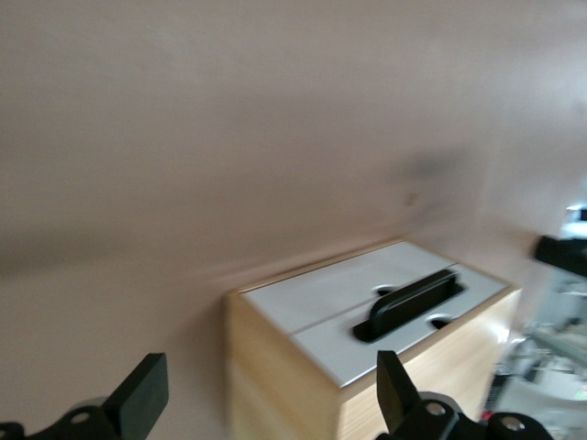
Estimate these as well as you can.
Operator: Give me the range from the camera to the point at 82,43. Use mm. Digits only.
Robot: 272
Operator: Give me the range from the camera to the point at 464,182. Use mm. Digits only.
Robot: 737
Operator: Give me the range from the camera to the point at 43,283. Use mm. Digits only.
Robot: 310
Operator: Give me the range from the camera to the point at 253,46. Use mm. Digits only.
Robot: 358
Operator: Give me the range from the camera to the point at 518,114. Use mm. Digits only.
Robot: 791
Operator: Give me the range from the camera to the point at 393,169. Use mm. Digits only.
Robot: 570
